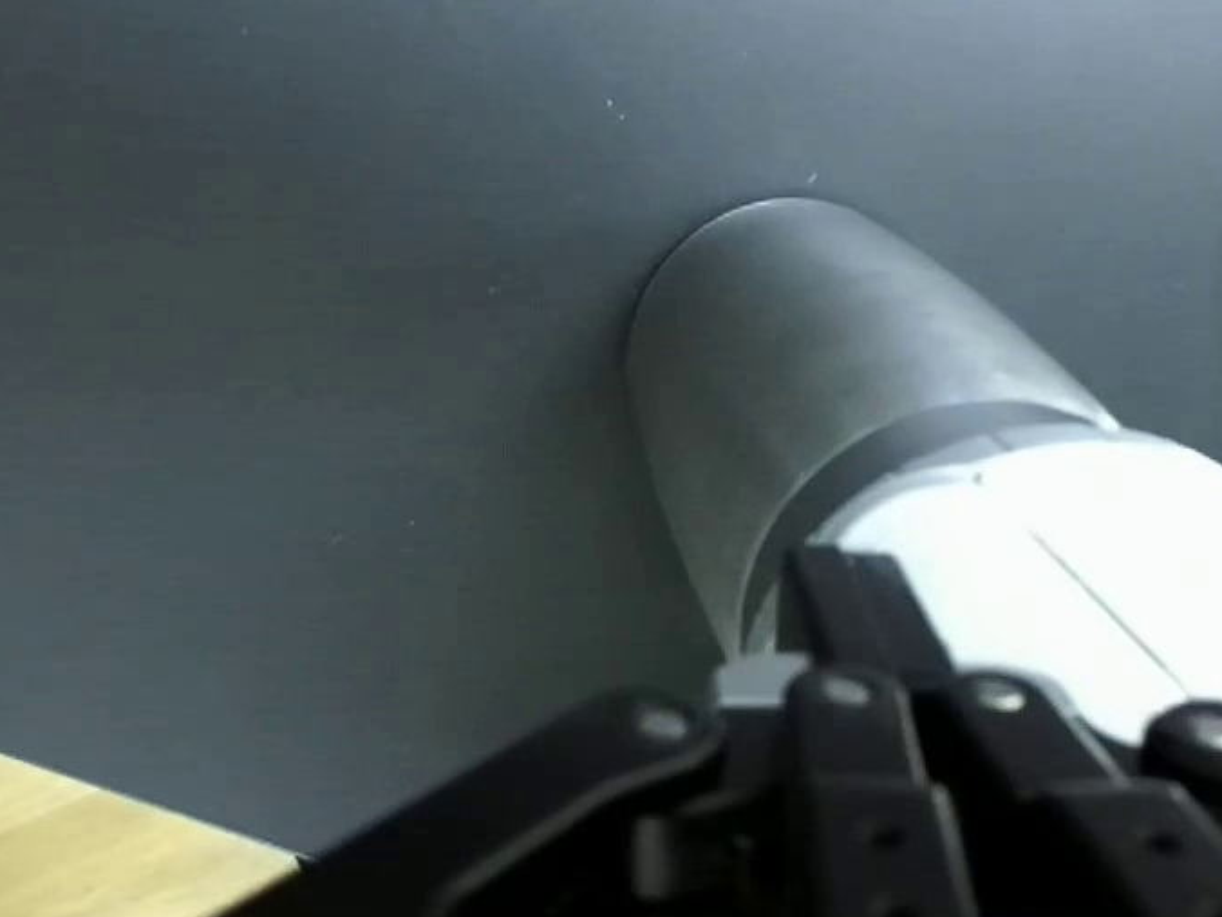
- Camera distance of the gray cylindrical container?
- 26.1 centimeters
